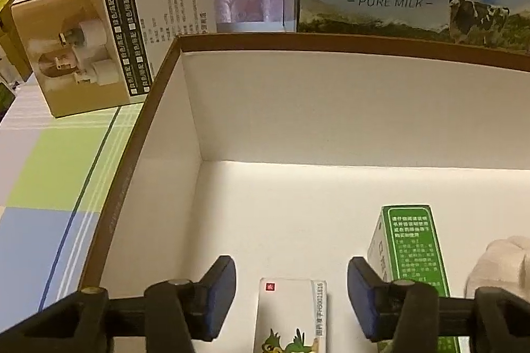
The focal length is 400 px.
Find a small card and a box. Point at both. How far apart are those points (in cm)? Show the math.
Small card: at (290, 343), depth: about 20.2 cm
Box: at (98, 19), depth: about 29.1 cm
Offset across the image: about 27.5 cm
Depth offset = 29.1 - 20.2 = 8.9 cm
Total distance = sqrt(offset across the image^2 + depth offset^2) = sqrt(27.5^2 + 8.9^2) = 28.9 cm
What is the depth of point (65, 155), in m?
0.323
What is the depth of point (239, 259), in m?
0.264
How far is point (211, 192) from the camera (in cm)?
30.1
